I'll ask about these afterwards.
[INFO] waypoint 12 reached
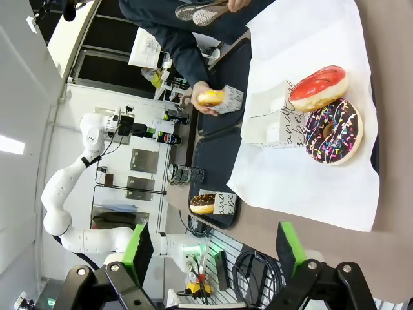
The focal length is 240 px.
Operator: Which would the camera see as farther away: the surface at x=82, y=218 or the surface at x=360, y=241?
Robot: surface at x=82, y=218
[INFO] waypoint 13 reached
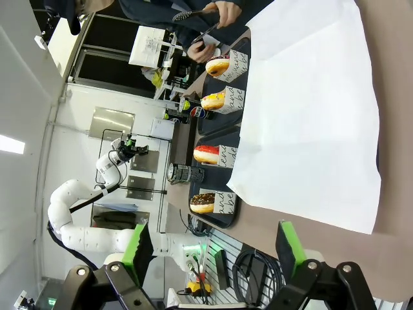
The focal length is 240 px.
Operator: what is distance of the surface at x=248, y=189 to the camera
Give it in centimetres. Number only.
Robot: 45.5
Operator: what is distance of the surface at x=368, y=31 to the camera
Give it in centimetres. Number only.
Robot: 24.9
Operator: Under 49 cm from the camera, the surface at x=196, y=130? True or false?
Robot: False.
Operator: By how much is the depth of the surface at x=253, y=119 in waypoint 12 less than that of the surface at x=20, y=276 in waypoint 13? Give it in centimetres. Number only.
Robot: 167.6
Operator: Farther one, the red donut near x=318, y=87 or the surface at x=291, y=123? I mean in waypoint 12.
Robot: surface at x=291, y=123
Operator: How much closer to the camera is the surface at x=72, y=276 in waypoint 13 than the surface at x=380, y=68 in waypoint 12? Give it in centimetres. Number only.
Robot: 15.4
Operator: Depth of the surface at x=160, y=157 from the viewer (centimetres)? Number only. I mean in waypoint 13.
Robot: 352.4
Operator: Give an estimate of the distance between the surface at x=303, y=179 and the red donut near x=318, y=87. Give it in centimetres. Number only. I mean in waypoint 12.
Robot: 15.1
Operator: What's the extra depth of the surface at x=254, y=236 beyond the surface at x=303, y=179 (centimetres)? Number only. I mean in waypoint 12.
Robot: 11.8
